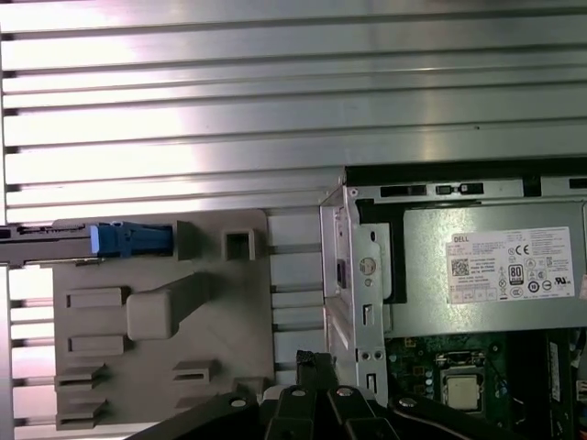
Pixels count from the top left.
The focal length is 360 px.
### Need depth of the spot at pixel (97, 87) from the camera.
376 millimeters

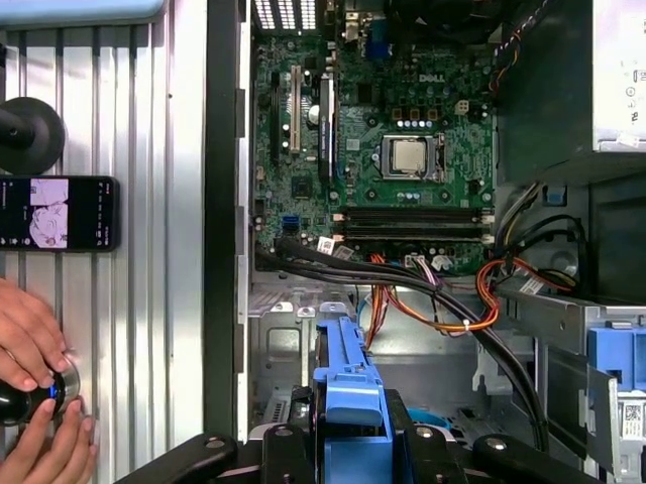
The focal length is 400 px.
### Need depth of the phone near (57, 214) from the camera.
412 millimeters

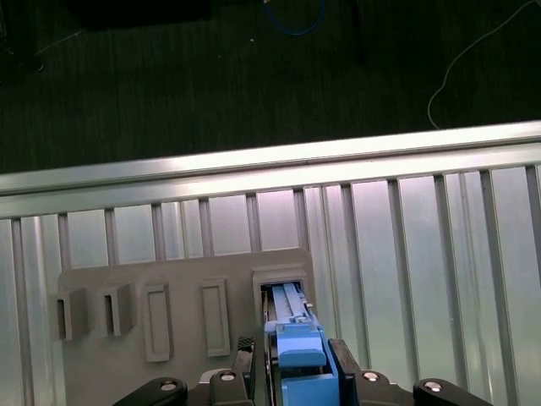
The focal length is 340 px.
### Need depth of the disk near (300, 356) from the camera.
125 millimeters

